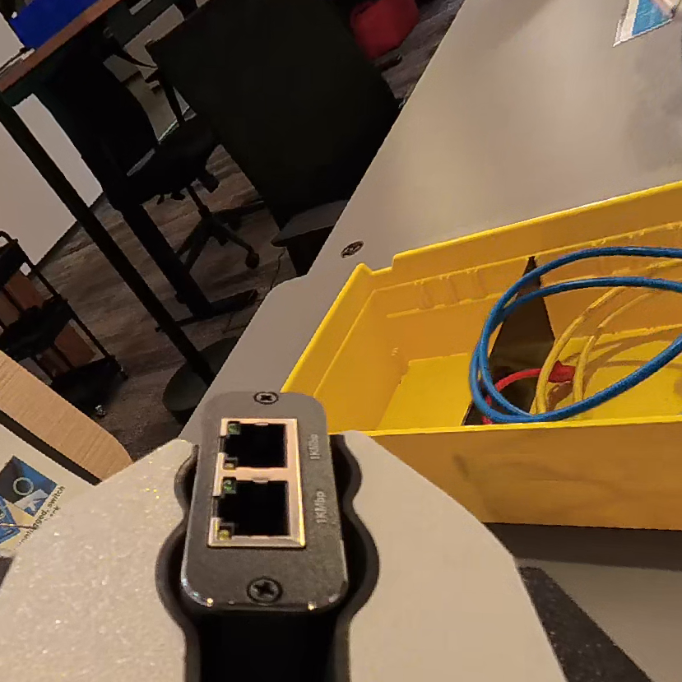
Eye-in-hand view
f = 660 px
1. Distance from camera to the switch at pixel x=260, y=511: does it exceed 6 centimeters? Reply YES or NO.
YES.
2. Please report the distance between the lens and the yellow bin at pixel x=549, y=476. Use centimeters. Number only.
38.0
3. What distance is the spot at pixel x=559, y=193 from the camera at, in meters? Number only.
0.829
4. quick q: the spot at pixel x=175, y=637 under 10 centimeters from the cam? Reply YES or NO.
YES.
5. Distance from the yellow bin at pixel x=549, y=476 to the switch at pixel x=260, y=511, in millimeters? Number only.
318
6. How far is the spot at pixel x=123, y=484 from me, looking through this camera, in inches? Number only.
4.1
